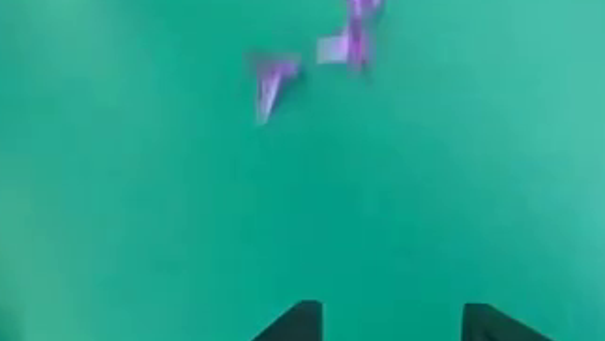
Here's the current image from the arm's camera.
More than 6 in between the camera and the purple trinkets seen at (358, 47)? Yes
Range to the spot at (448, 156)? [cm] Around 21.1 cm.
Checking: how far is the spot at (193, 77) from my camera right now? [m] Estimated at 0.260 m.
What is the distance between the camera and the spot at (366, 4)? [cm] 24.0 cm from the camera.
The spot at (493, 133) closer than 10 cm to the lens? No
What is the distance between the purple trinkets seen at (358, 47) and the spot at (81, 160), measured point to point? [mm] About 129 mm apart.
